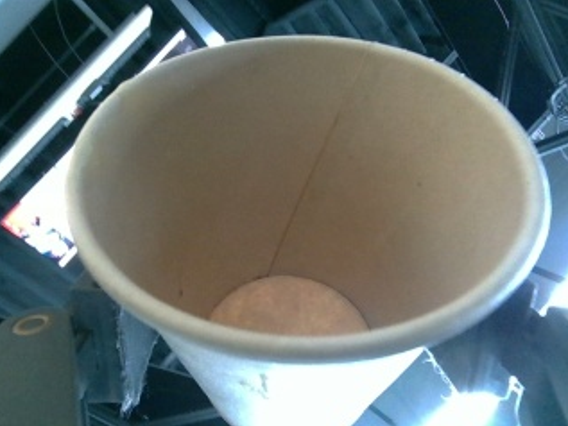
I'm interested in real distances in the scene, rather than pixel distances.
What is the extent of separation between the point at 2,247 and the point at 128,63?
3.911ft

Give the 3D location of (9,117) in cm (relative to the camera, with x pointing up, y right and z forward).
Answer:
(46.2, -131.6, 174.2)

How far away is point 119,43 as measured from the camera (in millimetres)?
1443

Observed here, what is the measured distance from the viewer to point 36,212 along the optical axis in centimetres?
174.7

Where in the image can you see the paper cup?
(298, 195)

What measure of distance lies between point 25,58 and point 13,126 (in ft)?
1.08

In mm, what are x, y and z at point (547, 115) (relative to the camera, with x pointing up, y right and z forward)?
(402, 1076, 1703)

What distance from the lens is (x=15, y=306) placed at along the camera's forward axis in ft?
6.73

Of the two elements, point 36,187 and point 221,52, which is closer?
point 221,52

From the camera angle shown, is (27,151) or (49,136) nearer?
(27,151)

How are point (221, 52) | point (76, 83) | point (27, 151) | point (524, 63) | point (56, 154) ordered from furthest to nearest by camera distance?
point (56, 154), point (524, 63), point (27, 151), point (76, 83), point (221, 52)

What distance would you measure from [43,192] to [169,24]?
1027 millimetres

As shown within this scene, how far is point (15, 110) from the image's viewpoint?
1.75 meters

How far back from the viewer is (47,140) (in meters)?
1.69

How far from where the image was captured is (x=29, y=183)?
71.58 inches

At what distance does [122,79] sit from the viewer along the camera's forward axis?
186.6 centimetres

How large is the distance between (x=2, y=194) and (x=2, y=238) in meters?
0.29

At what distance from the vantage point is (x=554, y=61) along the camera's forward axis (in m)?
1.55
